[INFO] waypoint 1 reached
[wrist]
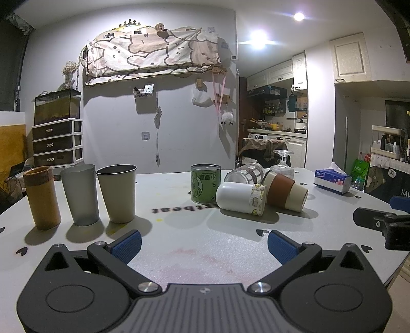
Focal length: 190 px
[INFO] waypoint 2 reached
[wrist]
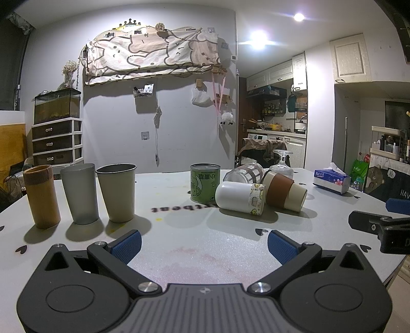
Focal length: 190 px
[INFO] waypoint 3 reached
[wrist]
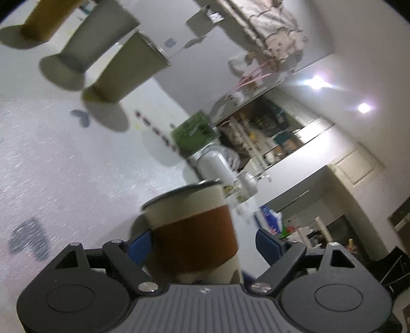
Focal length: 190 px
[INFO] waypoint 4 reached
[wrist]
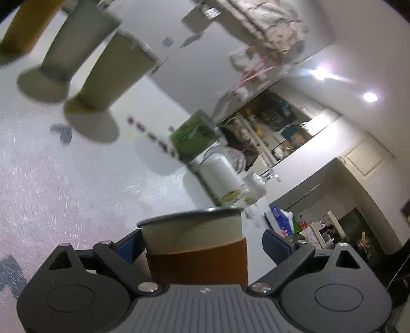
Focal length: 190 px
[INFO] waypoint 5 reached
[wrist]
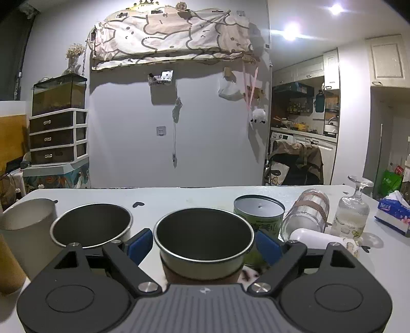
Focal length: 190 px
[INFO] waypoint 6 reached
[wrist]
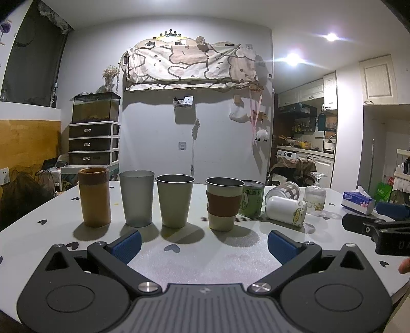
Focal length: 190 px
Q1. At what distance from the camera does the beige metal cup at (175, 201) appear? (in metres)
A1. 0.374

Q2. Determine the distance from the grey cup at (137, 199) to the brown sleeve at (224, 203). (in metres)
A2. 0.173

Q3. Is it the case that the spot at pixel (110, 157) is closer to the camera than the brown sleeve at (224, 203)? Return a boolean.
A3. false

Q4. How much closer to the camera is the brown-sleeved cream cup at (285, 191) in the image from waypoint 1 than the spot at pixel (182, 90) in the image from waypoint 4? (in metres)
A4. 0.716

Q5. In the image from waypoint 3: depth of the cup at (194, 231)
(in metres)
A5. 0.138

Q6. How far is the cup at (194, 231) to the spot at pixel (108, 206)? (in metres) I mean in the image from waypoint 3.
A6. 0.078

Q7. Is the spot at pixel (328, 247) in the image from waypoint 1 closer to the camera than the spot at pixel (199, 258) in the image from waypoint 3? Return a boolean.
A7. false

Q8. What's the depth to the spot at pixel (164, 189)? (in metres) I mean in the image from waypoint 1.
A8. 0.538

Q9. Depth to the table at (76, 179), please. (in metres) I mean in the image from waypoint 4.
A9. 0.141

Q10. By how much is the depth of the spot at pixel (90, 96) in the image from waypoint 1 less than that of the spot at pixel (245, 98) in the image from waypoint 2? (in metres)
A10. 2.255

